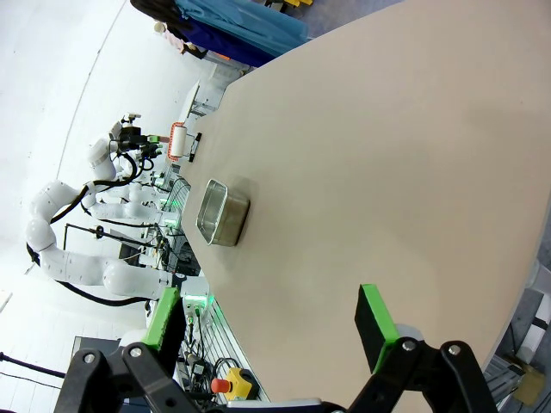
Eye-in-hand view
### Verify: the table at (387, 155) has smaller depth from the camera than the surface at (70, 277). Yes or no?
Yes

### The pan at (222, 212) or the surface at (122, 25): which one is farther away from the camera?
The surface at (122, 25)

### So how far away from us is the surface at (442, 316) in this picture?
About 22.2cm

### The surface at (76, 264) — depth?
About 91.0cm

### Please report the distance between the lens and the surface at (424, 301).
About 24.2cm

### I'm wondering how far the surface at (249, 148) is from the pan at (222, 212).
About 20.5cm

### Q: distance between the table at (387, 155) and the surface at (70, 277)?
About 104.5cm

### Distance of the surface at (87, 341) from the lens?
About 116.8cm

